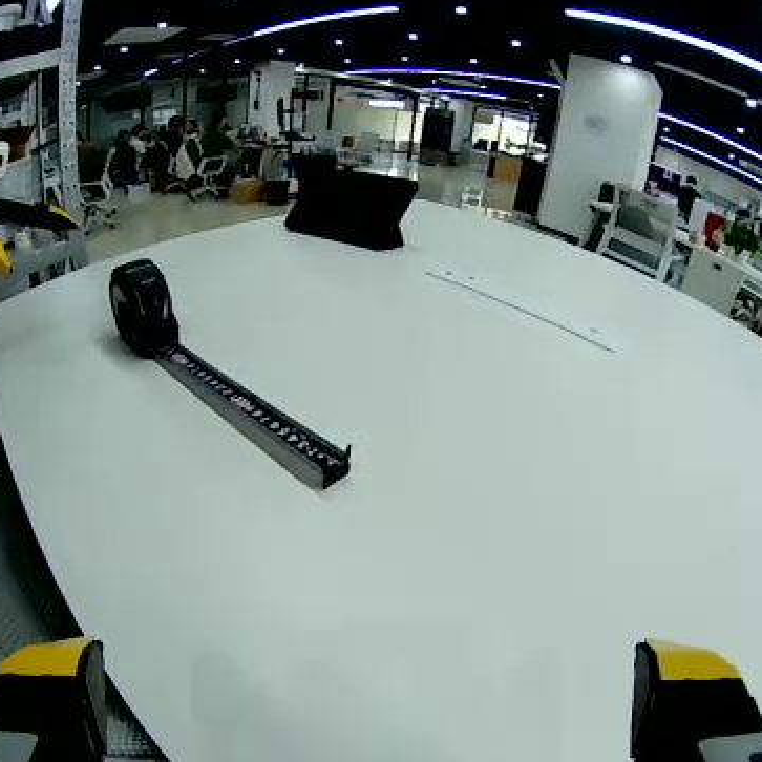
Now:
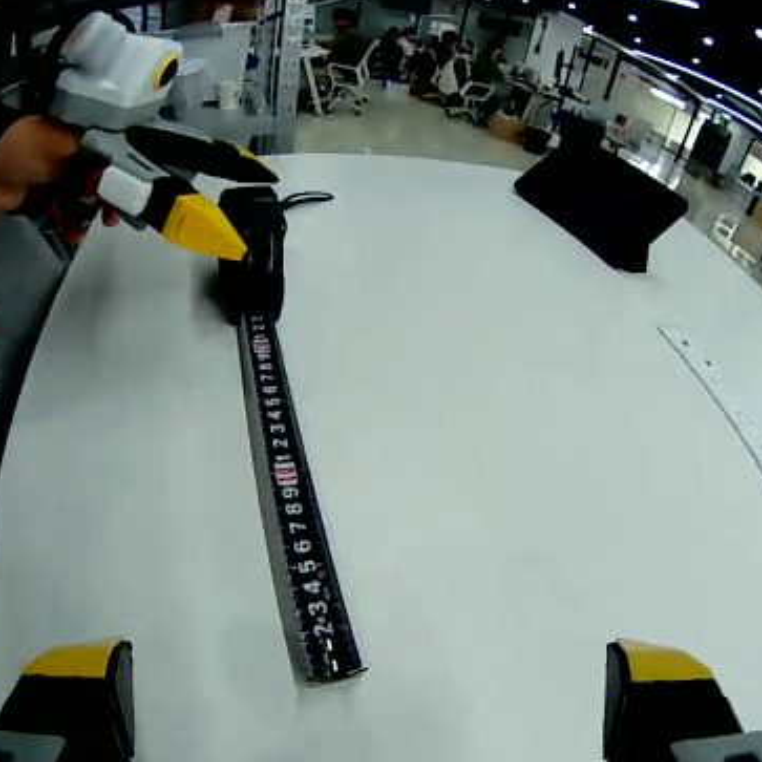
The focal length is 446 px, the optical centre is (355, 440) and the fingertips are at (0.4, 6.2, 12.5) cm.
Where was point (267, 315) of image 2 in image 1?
[172, 342]
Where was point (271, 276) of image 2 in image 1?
[167, 315]
